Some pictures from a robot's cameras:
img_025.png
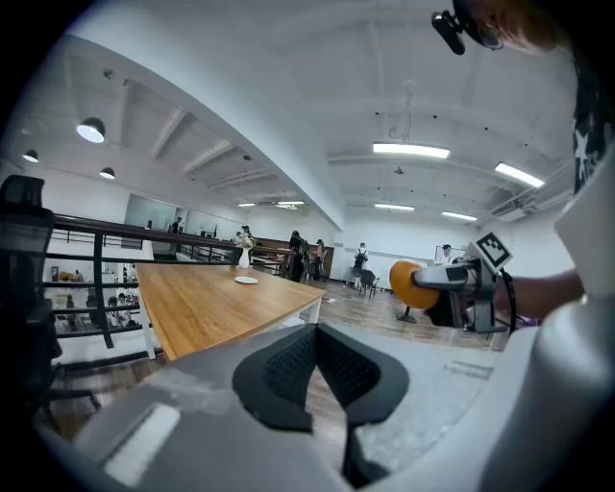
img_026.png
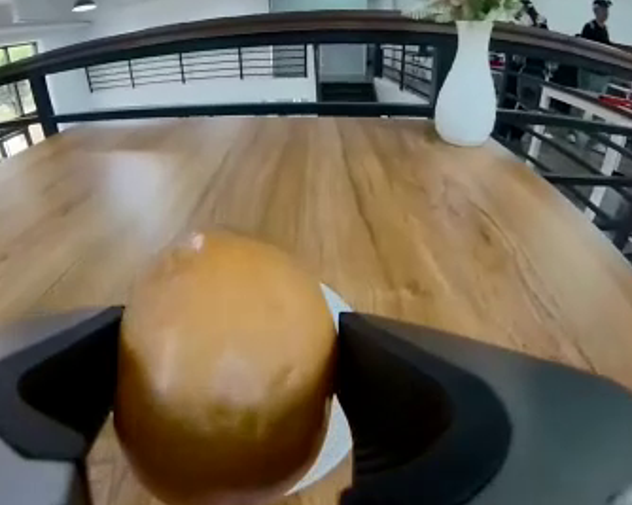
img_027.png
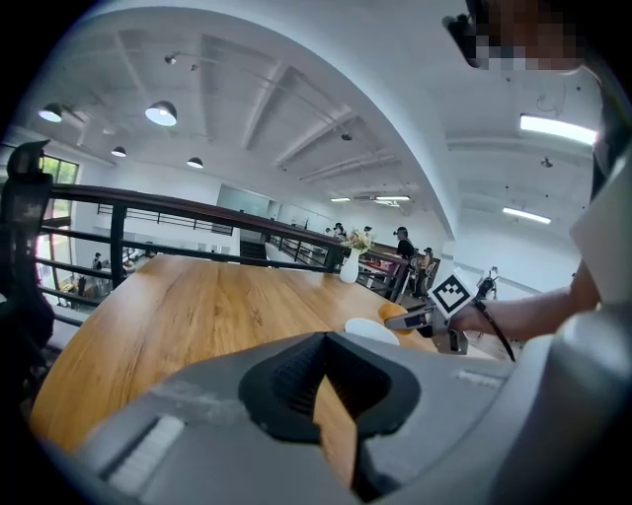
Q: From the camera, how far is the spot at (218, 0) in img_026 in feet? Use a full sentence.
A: As far as I can tell, the spot at (218, 0) in img_026 is 14ft from the camera.
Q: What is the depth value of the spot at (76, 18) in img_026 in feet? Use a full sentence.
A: As far as I can tell, the spot at (76, 18) in img_026 is 11ft from the camera.
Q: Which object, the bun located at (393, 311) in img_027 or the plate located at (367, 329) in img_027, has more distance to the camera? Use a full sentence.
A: For the bun located at (393, 311) in img_027 versus the plate located at (367, 329) in img_027, the deeper object is the plate.
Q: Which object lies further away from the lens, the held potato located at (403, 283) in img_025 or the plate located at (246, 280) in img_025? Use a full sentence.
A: Measured from the camera, the farther of the held potato located at (403, 283) in img_025 and the plate located at (246, 280) in img_025 is the plate.
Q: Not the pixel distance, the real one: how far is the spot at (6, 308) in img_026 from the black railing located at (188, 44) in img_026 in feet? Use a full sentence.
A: Measured point to point, the spot at (6, 308) in img_026 and the black railing located at (188, 44) in img_026 are 2ft apart.
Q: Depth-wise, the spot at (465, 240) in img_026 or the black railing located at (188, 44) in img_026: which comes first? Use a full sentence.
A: Out of the spot at (465, 240) in img_026 and the black railing located at (188, 44) in img_026, closest to the camera is the spot at (465, 240) in img_026.
